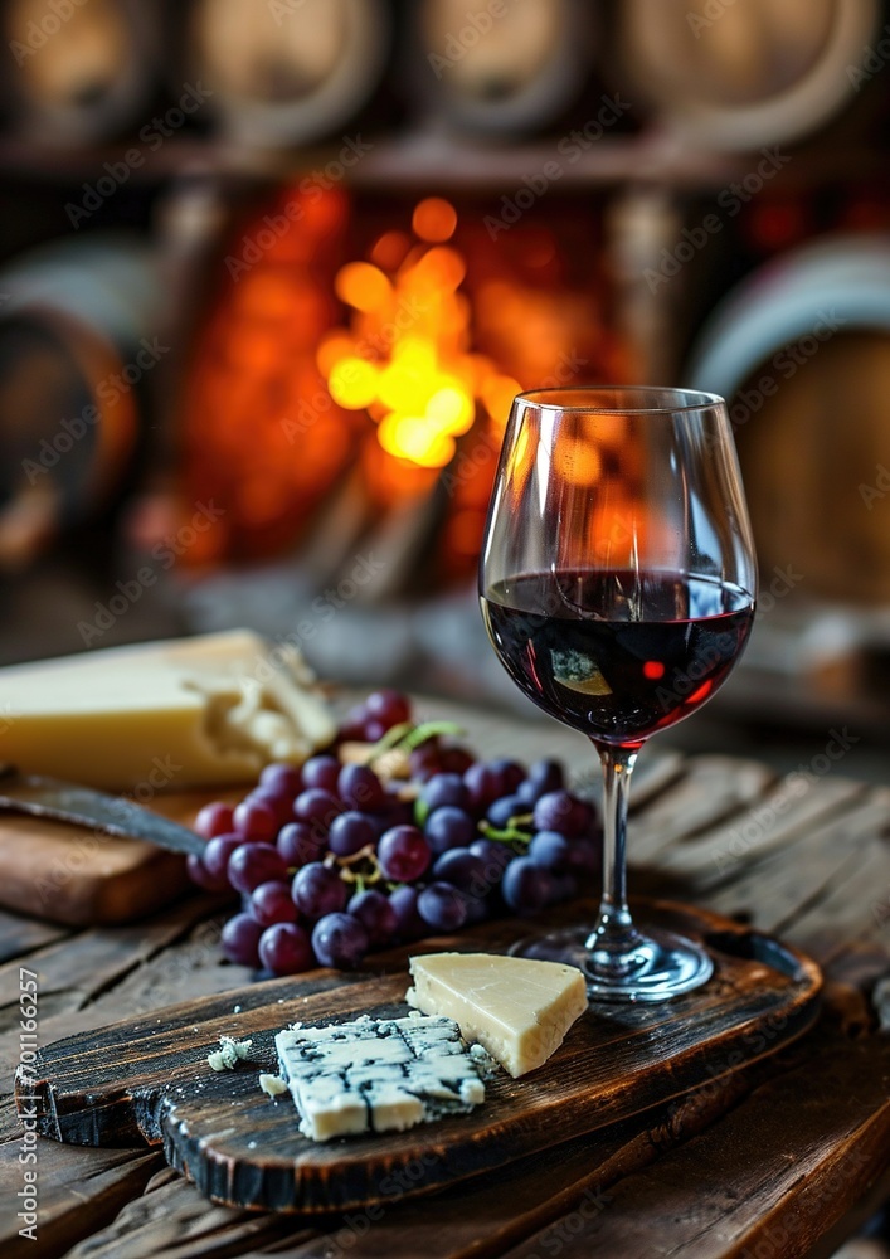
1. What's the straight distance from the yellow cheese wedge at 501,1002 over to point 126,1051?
around 12.4 cm
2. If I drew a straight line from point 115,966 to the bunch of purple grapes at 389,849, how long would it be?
around 11.1 cm
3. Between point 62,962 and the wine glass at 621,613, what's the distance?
around 25.3 cm
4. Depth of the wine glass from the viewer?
around 71.2 cm
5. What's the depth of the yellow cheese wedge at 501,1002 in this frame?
around 68.3 cm
